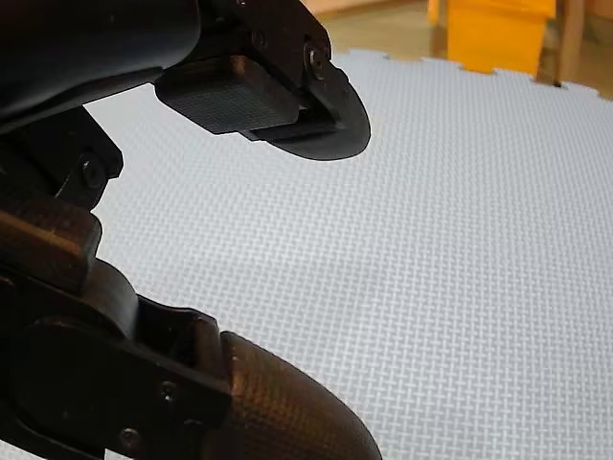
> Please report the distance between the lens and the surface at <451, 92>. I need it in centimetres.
40.6 centimetres
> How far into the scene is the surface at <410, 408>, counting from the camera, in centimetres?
23.8 centimetres
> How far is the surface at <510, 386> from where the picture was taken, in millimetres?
240 millimetres
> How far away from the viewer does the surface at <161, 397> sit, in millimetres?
84 millimetres
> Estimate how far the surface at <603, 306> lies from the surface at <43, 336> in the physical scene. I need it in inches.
10.4 inches
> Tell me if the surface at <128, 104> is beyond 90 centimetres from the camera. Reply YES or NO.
NO
